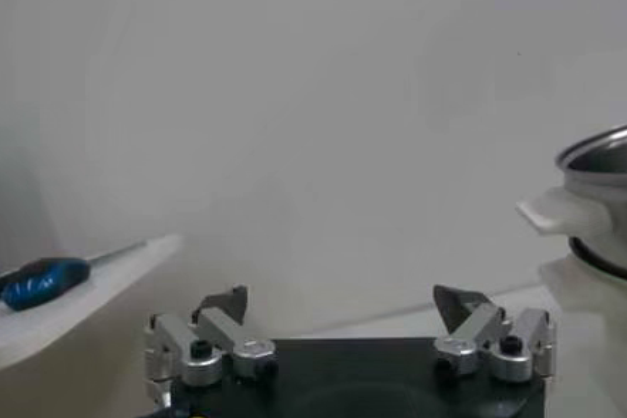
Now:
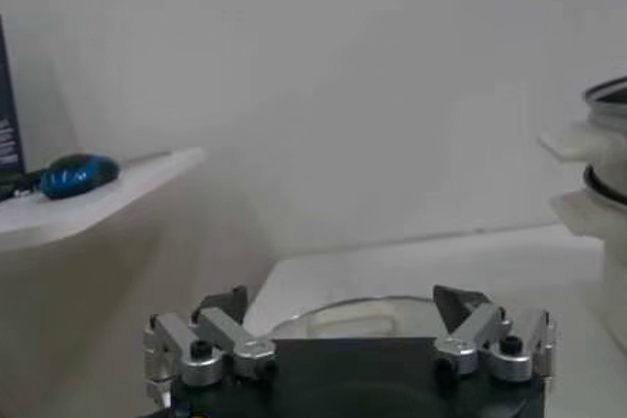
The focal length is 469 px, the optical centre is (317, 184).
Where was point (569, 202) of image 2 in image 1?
[557, 272]
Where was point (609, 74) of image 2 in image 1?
[582, 127]
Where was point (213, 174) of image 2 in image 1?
[195, 258]
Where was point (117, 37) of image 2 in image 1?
[90, 129]
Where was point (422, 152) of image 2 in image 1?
[407, 219]
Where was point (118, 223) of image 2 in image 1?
[100, 317]
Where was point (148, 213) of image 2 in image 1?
[130, 305]
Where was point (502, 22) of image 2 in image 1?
[470, 84]
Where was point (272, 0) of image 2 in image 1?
[242, 82]
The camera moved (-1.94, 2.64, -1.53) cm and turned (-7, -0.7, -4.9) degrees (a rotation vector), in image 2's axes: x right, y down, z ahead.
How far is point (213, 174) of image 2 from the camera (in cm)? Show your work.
In image 1: (195, 258)
Lens distortion: small
Corrected for the turn = (195, 258) rotated by (7, 0.7, 4.9) degrees = (199, 190)
Parallax in y = 190 - 174 = 16 px
Pixels from centre = 190 - 184 = 6 px
Depth = (focal length · move down - pixels from centre · move ahead) / parallax = (469 · 2.64 - 6 · (-1.53)) / 16 = (1238.16 - (-9.18)) / 16 = 1247.34 / 16 = 78.0 cm
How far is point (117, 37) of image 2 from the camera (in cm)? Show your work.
In image 1: (90, 129)
Lens distortion: small
Corrected for the turn = (90, 129) rotated by (7, 0.7, 4.9) degrees = (100, 51)
Parallax in x = 100 - 117 = -17 px
Pixels from centre = 100 - 317 = -217 px
Depth = (focal length · move right - pixels from centre · move ahead) / parallax = (469 · (-1.94) - (-217) · (-1.53)) / (-17) = (-909.86 - 332.01) / (-17) = -1241.87 / (-17) = 73.1 cm
